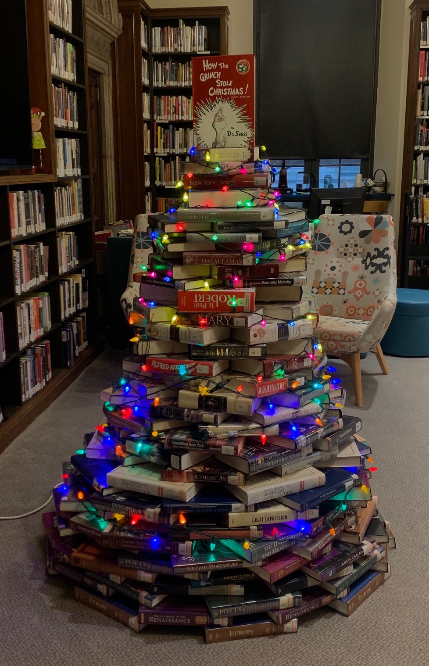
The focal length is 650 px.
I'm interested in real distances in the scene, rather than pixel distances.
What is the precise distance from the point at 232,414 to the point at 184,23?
5.70 m

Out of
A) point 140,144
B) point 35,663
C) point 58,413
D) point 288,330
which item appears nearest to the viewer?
point 35,663

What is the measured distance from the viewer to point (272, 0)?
6.91 metres

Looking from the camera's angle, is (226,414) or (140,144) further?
(140,144)

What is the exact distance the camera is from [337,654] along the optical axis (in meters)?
1.71

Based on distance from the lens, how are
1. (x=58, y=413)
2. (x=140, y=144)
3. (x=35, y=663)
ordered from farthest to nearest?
(x=140, y=144) → (x=58, y=413) → (x=35, y=663)

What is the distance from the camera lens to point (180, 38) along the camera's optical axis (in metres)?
6.39

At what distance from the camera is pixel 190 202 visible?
2.09 meters

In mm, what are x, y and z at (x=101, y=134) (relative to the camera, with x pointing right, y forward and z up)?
(-1008, 5738, 1765)

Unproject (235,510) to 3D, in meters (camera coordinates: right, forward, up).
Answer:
(0.06, 1.80, -0.50)

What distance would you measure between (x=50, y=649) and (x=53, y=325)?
2.27m

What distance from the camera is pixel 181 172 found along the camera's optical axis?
212cm

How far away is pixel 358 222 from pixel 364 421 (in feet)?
4.21

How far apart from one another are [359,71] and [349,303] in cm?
413

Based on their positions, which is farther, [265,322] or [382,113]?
[382,113]

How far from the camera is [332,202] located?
4.70 m

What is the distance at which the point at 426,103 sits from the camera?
636 cm

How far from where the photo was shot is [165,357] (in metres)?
2.00

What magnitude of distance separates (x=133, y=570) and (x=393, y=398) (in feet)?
7.38

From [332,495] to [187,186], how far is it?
109 centimetres

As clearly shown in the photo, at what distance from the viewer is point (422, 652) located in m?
1.71

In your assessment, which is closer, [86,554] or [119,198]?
[86,554]

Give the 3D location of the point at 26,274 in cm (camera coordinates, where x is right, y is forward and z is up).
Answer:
(-96, 331, 30)
